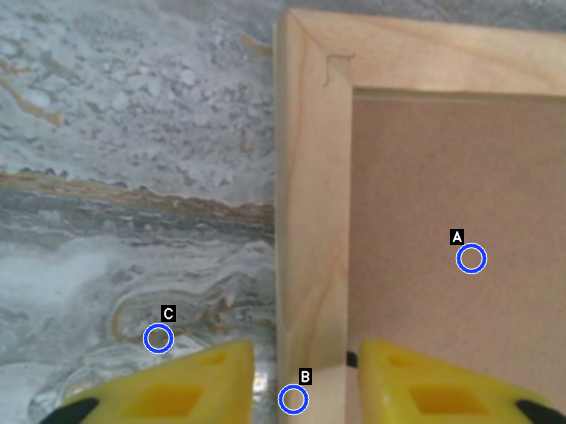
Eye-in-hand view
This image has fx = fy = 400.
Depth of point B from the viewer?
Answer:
approx. 9.8 centimeters
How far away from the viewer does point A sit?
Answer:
approx. 11.0 centimeters
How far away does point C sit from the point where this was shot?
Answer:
approx. 10.1 centimeters
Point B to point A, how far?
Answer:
approx. 6.3 centimeters
